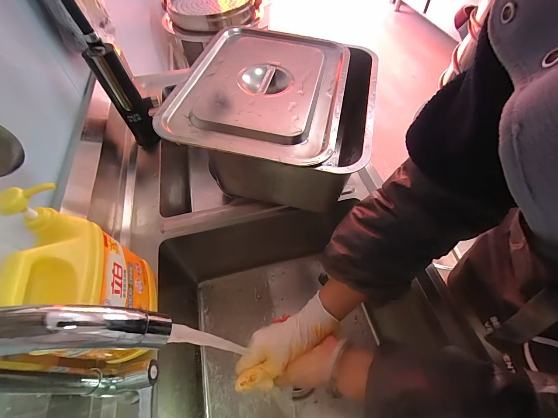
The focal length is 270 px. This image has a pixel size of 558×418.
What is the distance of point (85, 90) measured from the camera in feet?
2.06

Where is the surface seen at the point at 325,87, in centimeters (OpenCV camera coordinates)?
(8.8, -23.0, 50.9)

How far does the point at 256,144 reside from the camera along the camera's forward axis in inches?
16.21

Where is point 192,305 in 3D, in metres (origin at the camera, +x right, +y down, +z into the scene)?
(-0.226, 0.252, 0.705)

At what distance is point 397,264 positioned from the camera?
11.76 inches

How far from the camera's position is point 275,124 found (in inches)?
16.70

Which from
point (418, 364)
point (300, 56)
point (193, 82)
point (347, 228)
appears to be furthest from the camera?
point (300, 56)

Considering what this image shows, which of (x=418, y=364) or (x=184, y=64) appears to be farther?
(x=184, y=64)

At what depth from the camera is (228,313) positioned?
65.9cm

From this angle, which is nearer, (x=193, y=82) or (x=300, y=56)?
(x=193, y=82)

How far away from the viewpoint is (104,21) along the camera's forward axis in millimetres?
640

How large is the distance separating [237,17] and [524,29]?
189.8 centimetres

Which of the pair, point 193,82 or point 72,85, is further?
point 72,85

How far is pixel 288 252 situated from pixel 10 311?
58.7cm

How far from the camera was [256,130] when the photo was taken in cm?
42.2

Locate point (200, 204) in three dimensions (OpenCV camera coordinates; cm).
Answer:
(-25.5, -1.5, 88.1)

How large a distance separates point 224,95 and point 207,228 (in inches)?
9.63

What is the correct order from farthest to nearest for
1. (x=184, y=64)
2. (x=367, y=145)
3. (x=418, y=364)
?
(x=184, y=64)
(x=367, y=145)
(x=418, y=364)

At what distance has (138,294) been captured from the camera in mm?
384

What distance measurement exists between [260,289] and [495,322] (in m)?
0.49

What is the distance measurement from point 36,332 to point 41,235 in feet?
0.69

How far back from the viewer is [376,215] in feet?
1.04

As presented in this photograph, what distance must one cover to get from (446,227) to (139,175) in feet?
2.56
